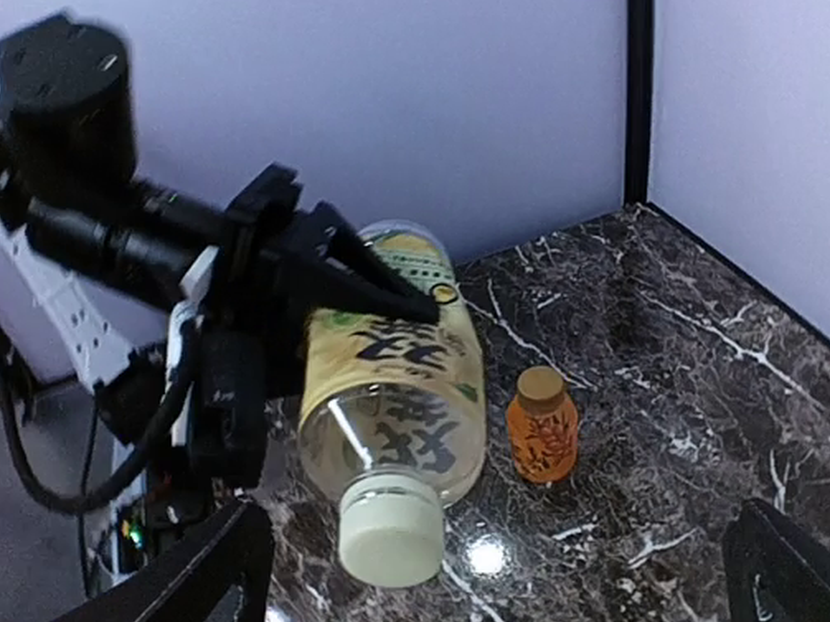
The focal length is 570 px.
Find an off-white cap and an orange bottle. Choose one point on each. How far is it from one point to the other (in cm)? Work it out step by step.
Off-white cap: pixel (391, 520), depth: about 14.2 cm
Orange bottle: pixel (542, 414), depth: about 45.8 cm
Offset in the image plane: about 9.0 cm
Depth offset = 45.8 - 14.2 = 31.6 cm
Distance = sqrt(offset in the image plane^2 + depth offset^2) = sqrt(9.0^2 + 31.6^2) = 32.9 cm
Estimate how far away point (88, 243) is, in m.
0.203
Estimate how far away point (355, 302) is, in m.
0.232
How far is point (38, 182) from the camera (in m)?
0.170
